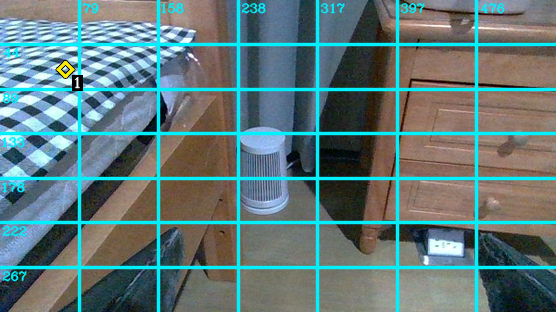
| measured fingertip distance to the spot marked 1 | 306 millimeters |
